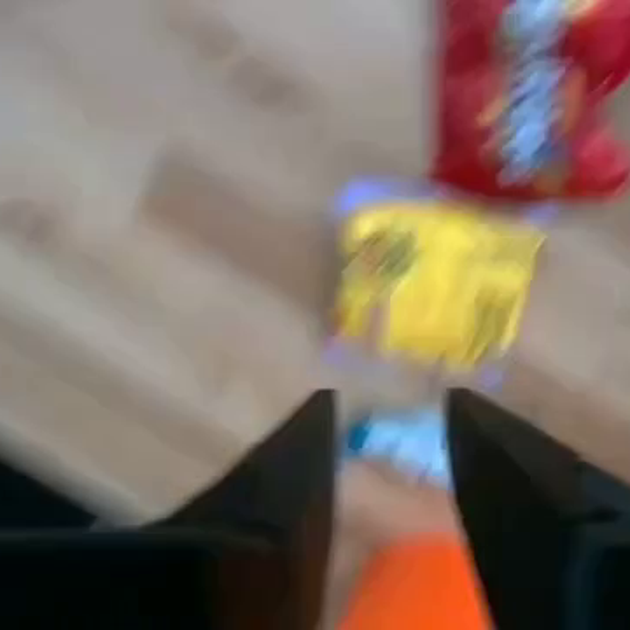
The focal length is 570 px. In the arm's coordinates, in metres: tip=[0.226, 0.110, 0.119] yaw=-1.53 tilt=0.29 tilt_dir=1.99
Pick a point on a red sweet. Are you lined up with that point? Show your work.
Red sweet: pixel (536, 88)
Going straight down, the gripper lands at: (460, 223)
Gap right in the picture ≈ 0.020 m
Gap up in the picture ≈ 0.050 m
Picture right, in the arm's axes = (cos(yaw), sin(yaw)) = (cos(-1.53), sin(-1.53)) = (0.041, -0.999)
Picture up, in the arm's axes = (-sin(yaw), cos(yaw)) = (0.999, 0.041)
Move = gap right × picture right + gap up × picture up = 0.020 × (0.041, -0.999) + 0.050 × (0.999, 0.041) = (0.051, -0.018) m
New position = tip + move = (0.226, 0.110) + (0.051, -0.018) = (0.277, 0.092) m
Distance to move = √(0.051² + (-0.018)²) = 0.054 m
Lined up (within 0.02 m)? 0.054 ≥ 0.02, so no
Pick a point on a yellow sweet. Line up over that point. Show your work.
Yellow sweet: pixel (436, 289)
Going straight down, the gripper lands at: (460, 223)
Gap right in the picture ≈ -0.007 m
Gap up in the picture ≈ -0.027 m
Picture right, in the arm's axes = (cos(yaw), sin(yaw)) = (cos(-1.53), sin(-1.53)) = (0.041, -0.999)
Picture up, in the arm's axes = (-sin(yaw), cos(yaw)) = (0.999, 0.041)
Move = gap right × picture right + gap up × picture up = -0.007 × (0.041, -0.999) + (-0.027) × (0.999, 0.041) = (-0.027, 0.006) m
New position = tip + move = (0.226, 0.110) + (-0.027, 0.006) = (0.199, 0.116) m
Distance to move = √((-0.027)² + 0.006²) = 0.028 m
Lined up already (within 0.02 m)? 0.028 ≥ 0.02, so no
